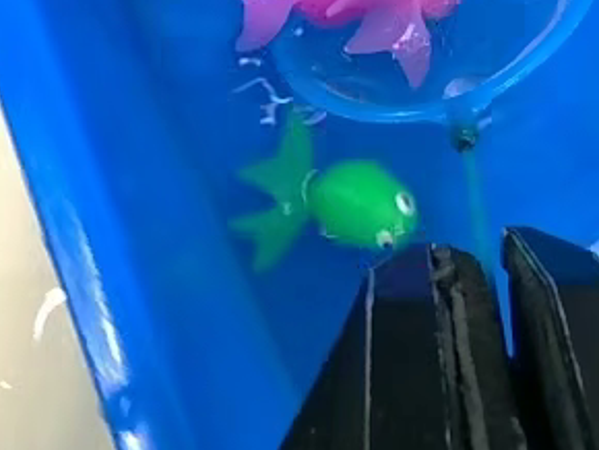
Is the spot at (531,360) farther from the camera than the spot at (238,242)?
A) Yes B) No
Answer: B
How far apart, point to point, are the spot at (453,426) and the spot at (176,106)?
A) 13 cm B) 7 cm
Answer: A
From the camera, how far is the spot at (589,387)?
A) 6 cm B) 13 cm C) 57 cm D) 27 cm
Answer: A
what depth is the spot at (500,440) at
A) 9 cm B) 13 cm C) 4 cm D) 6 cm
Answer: D
